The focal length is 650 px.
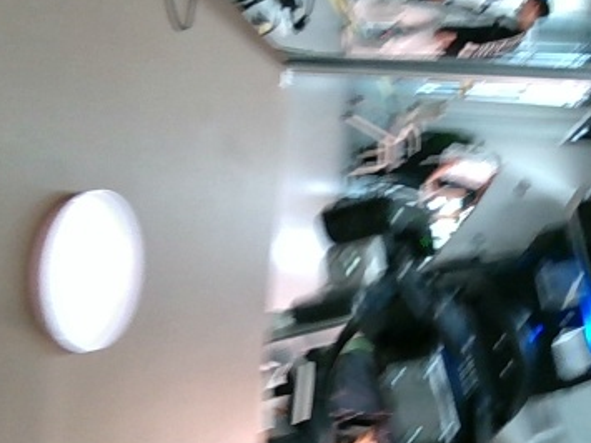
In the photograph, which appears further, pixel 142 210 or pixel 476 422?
pixel 142 210

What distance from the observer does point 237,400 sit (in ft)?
4.308

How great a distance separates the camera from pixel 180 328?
3.438 ft

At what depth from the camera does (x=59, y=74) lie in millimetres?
733

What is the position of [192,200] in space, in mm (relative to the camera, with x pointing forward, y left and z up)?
(1065, 161, 31)

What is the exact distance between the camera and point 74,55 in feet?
2.485

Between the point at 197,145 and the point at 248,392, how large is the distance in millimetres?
576

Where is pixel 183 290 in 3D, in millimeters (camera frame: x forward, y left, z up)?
(1054, 174, -111)

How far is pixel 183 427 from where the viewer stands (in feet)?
3.519

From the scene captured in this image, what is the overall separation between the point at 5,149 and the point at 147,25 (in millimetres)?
316

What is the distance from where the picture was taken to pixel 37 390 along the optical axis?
28.35 inches

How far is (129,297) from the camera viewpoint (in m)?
0.866

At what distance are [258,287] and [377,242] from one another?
1.161m

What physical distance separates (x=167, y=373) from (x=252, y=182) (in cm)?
46.0

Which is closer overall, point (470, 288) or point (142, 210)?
point (470, 288)

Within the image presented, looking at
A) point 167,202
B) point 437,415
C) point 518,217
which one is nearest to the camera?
point 437,415

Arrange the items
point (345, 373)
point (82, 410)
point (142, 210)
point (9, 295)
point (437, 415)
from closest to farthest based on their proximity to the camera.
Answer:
point (437, 415), point (345, 373), point (9, 295), point (82, 410), point (142, 210)

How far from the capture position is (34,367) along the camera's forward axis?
0.713 m

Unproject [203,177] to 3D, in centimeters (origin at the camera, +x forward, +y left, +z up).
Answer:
(110.4, 14.7, 7.1)

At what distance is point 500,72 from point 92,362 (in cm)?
98.4

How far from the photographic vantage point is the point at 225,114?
3.859 ft

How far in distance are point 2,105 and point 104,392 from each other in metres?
0.376

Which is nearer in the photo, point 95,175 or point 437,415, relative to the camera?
point 437,415
